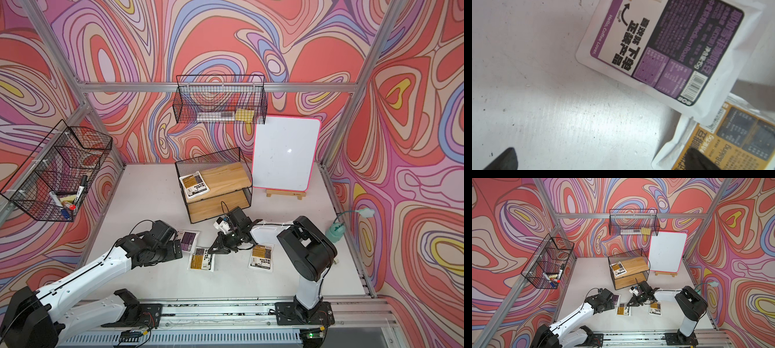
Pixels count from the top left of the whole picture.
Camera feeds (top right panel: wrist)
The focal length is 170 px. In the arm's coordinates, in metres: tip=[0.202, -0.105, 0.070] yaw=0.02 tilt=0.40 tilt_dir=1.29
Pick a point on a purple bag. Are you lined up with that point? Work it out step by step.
Purple bag: at (667, 34)
Spot straight below the gripper: (590, 114)
Offset right in the picture: about 0.064 m
Offset up in the picture: about 0.067 m
Picture right, in the arm's axes = (cos(yaw), sin(yaw)) = (cos(0.02), sin(0.02)) = (1.000, 0.020)
Picture up, in the arm's axes = (-sin(yaw), cos(yaw)) = (-0.020, 1.000)
Move = offset right * picture right + offset up * picture up = 0.064 * (1.000, 0.020) + 0.067 * (-0.020, 1.000) = (0.063, 0.068) m
New position = tip + move = (0.202, -0.105) + (0.063, 0.068) = (0.265, -0.037) m
Length of the move = sqrt(0.063^2 + 0.068^2) = 0.093 m
Lined up (within 0.02 m)? 0.093 >= 0.02, so no
